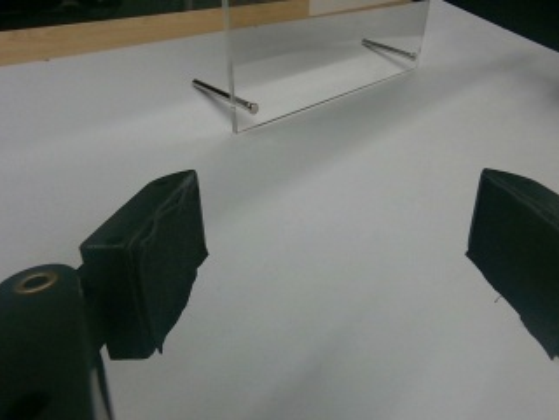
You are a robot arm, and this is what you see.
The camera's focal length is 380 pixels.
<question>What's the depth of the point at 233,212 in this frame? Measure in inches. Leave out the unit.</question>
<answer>8.7</answer>
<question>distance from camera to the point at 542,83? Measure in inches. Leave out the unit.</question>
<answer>17.1</answer>
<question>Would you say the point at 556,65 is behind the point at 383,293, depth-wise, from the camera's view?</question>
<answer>Yes.</answer>
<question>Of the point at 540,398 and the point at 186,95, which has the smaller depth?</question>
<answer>point at 540,398</answer>
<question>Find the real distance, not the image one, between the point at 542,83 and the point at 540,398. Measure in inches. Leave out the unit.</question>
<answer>16.3</answer>
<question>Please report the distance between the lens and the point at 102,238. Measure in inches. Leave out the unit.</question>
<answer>2.8</answer>
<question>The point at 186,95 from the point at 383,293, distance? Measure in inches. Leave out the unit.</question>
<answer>8.2</answer>
